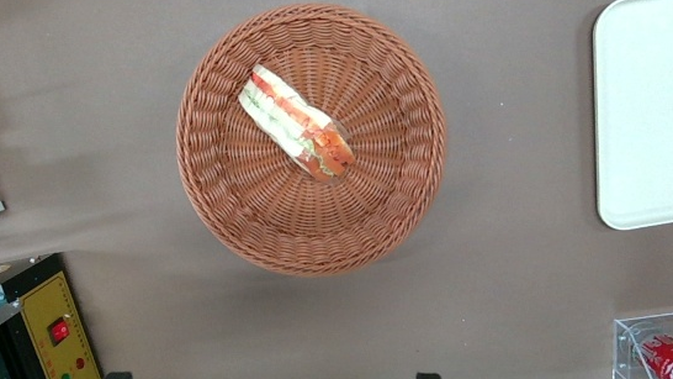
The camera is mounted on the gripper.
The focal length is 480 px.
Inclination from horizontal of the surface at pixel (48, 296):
89 degrees
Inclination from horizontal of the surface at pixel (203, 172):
59 degrees
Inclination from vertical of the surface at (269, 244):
31 degrees
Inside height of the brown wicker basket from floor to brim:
0.051 m
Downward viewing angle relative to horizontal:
80 degrees
